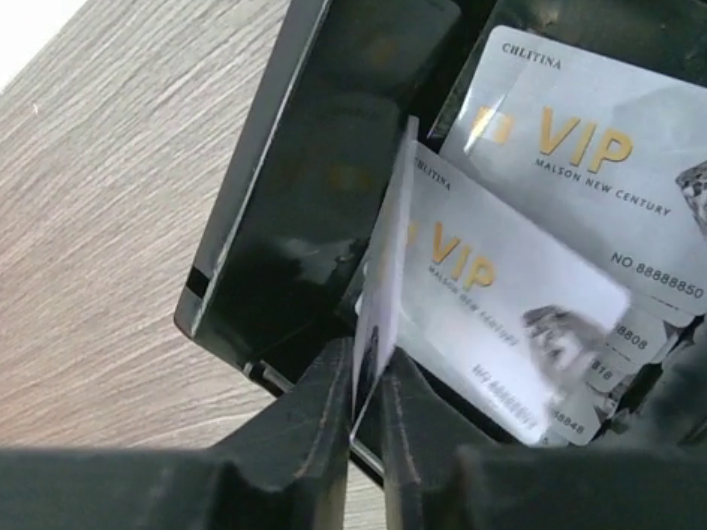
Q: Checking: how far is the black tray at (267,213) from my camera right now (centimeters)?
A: around 14.6 cm
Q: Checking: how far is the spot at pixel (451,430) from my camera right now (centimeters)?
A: around 8.7 cm
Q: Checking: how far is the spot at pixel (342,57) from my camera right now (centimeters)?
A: around 13.1 cm
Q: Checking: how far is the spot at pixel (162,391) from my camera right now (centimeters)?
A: around 29.6 cm
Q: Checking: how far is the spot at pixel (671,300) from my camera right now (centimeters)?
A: around 15.4 cm
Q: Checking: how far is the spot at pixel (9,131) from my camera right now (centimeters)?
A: around 32.4 cm
